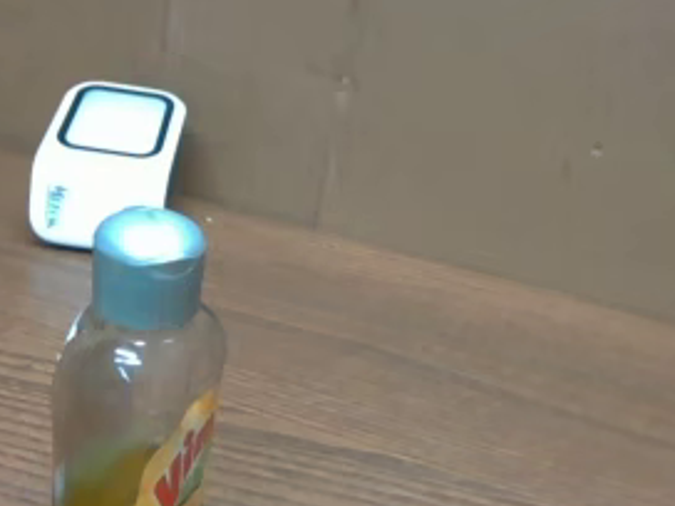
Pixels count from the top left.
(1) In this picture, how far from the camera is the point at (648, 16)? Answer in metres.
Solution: That's 0.541 metres.
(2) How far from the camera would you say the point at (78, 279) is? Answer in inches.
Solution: 20.5 inches or so.
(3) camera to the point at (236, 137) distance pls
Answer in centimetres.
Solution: The point at (236, 137) sits about 65.4 centimetres away.
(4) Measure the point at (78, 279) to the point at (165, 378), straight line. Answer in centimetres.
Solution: I'd say 32.1 centimetres.
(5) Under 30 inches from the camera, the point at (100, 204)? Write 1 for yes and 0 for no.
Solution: 1
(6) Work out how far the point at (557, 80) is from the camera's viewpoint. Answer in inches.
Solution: Around 22.5 inches.
